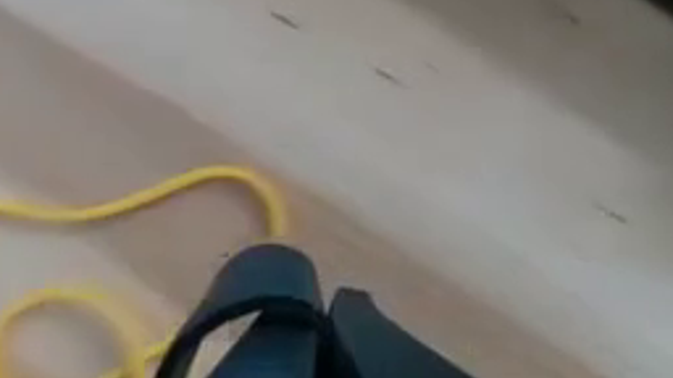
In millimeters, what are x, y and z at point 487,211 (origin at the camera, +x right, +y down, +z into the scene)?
(28, 4, 166)

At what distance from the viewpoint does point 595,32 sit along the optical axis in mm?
167

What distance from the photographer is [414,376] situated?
0.266 ft

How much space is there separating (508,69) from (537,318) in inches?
1.87

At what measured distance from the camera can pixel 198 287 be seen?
16.3 centimetres

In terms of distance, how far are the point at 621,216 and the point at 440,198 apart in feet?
0.11

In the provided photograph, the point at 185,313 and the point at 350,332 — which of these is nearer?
the point at 350,332

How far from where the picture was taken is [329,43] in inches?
6.48

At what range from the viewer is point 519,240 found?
0.17 m

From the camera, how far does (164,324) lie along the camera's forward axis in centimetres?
16.3

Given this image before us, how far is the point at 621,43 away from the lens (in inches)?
6.57

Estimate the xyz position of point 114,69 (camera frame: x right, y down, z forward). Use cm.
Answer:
(-4.4, -2.3, 16.3)

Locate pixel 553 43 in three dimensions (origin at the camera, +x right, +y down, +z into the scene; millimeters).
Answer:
(40, -28, 166)

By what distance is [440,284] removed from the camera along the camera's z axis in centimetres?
16.5

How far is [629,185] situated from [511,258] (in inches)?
1.02

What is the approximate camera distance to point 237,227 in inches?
6.43

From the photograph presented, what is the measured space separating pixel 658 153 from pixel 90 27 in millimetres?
111

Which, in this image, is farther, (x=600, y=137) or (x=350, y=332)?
(x=600, y=137)
